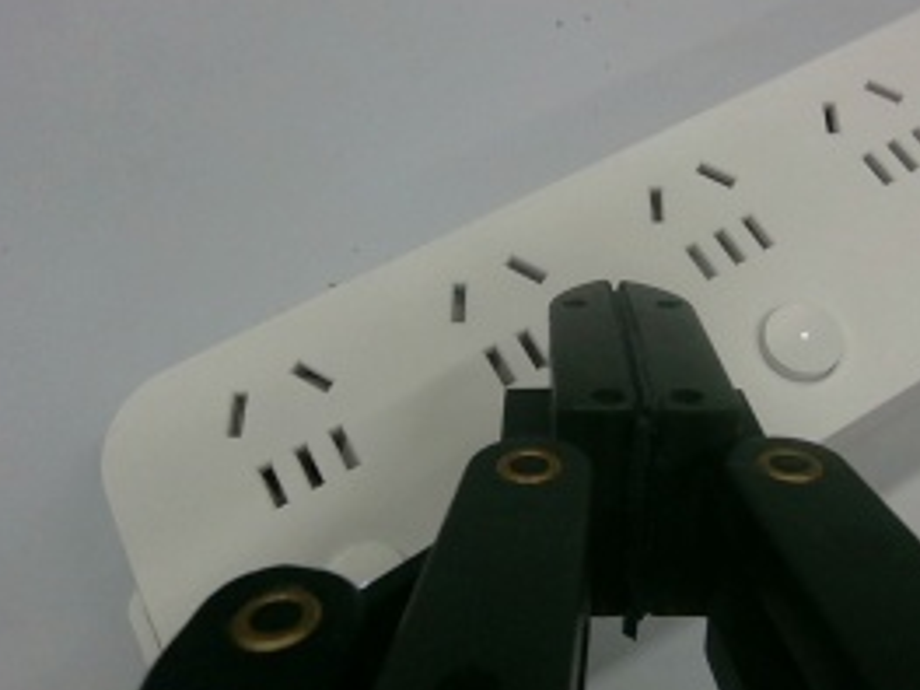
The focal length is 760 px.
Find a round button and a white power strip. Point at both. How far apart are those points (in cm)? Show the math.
Round button: at (799, 330), depth ≈ 13.4 cm
White power strip: at (897, 197), depth ≈ 14.6 cm
Gap across the image ≈ 3.5 cm
Depth gap = 14.6 - 13.4 = 1.2 cm
Straight-line distance = √(gap across the image² + depth gap²) = √(3.5² + 1.2²) = 3.7 cm
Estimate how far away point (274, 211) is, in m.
0.180
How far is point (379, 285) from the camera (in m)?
0.137
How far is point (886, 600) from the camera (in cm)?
6.0
